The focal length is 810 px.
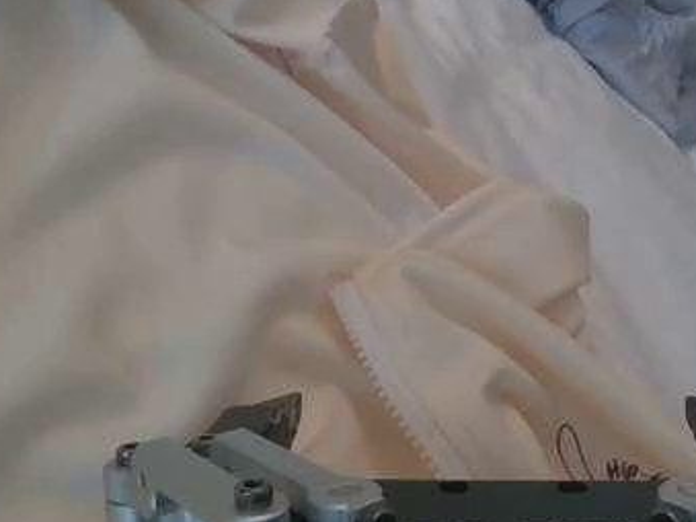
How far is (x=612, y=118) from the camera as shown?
0.679m

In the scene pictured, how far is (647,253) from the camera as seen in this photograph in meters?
0.504

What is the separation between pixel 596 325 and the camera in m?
0.398

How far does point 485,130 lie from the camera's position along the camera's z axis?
1.592 feet

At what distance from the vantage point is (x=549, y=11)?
899 mm

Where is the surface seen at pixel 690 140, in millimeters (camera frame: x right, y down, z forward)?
(412, -144, 915)

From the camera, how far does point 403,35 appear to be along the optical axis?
1.648 ft

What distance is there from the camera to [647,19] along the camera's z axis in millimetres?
927

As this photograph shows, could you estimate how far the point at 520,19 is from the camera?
0.779 metres

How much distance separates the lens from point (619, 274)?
458mm
